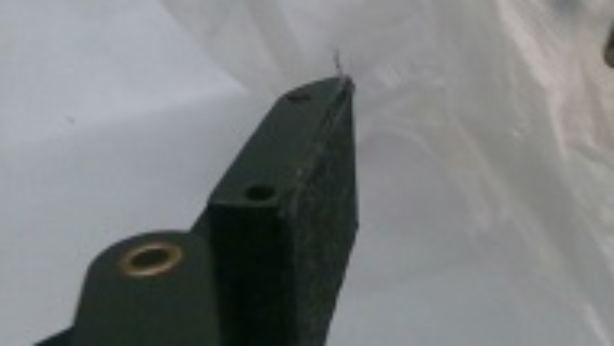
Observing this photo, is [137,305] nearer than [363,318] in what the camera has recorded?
Yes

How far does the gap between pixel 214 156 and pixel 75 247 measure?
45 millimetres

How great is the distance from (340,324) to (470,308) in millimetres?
34

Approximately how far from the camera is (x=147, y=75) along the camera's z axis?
0.248 m

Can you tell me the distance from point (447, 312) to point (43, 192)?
121 mm

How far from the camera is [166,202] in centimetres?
21.6

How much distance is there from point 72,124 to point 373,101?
94mm

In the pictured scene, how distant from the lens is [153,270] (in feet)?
0.234

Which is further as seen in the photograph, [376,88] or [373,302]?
[376,88]

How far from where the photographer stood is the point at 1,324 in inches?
7.77

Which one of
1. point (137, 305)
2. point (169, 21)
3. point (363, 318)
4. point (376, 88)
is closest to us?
point (137, 305)

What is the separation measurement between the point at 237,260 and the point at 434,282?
0.409ft

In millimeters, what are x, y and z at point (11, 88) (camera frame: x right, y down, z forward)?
(-94, -28, 248)

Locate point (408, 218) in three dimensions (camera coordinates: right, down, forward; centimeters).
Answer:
(3.0, 1.3, 20.4)

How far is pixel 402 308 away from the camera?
0.188 meters

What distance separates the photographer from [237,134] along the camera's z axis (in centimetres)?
22.9

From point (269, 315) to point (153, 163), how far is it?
0.507 ft

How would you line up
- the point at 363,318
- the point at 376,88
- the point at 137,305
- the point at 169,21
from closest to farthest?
the point at 137,305, the point at 363,318, the point at 376,88, the point at 169,21

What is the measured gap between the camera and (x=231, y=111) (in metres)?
0.235

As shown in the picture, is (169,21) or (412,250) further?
(169,21)

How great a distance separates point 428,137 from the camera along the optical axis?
21.7 centimetres

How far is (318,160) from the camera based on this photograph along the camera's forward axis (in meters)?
0.083

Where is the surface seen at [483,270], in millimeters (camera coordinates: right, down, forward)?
(48, 27, 191)
